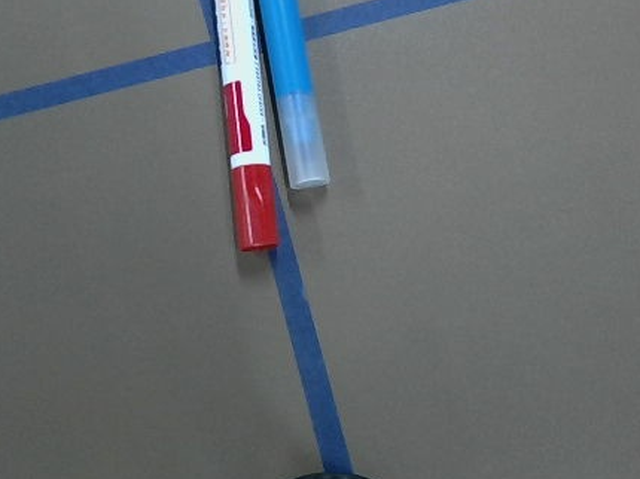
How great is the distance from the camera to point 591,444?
25.8cm

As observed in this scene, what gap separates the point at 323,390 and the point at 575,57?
0.167 metres

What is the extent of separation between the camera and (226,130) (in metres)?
0.270

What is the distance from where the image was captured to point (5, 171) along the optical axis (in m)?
0.265

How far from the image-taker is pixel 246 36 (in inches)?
10.29

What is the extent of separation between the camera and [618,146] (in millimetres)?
272

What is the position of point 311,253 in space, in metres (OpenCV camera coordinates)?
(-0.003, 0.005, 0.264)

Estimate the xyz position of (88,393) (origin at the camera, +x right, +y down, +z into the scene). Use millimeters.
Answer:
(-85, 56, 256)

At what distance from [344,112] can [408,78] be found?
0.098ft

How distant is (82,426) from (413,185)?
15.2cm

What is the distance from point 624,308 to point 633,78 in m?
0.094

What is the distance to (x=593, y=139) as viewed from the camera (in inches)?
10.71

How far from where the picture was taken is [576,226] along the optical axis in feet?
0.878

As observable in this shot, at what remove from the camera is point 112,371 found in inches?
10.12

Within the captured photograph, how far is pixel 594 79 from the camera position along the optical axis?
0.903 feet

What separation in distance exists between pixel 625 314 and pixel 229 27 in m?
0.188

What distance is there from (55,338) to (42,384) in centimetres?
1.7

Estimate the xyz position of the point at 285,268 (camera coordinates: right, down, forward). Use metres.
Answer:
(-0.013, 0.011, 0.263)
